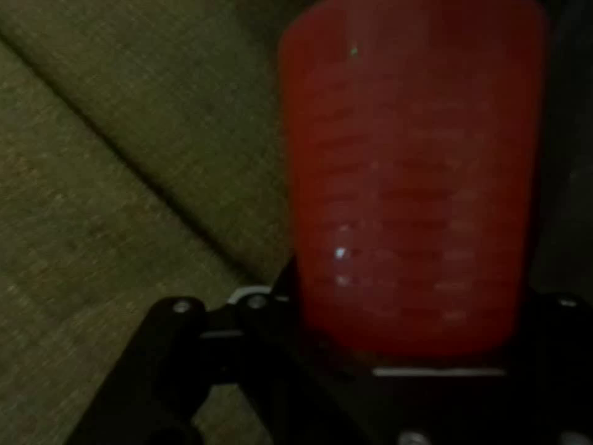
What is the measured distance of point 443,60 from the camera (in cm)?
10.5

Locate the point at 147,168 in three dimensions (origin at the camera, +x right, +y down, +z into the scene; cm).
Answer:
(-6.1, -2.2, 18.7)

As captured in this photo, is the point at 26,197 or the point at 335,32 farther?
the point at 26,197

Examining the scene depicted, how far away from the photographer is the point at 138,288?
0.164m

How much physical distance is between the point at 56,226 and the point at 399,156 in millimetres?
127

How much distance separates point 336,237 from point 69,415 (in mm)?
102

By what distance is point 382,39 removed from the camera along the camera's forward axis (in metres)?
0.107

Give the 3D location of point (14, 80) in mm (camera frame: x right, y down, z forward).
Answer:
(-118, -60, 191)

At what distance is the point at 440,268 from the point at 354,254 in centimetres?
2.1

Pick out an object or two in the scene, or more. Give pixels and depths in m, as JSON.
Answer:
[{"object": "orange cup", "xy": [417, 178], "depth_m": 0.110}]

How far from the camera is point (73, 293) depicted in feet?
0.517

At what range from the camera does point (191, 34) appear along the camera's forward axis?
8.14 inches

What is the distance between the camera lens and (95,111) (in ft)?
0.634

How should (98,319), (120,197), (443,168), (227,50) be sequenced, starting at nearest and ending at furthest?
(443,168) → (98,319) → (120,197) → (227,50)

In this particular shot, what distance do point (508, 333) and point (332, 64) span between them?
0.083 metres

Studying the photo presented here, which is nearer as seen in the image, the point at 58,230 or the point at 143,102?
the point at 58,230

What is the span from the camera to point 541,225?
6.53 inches

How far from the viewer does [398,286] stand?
114 millimetres
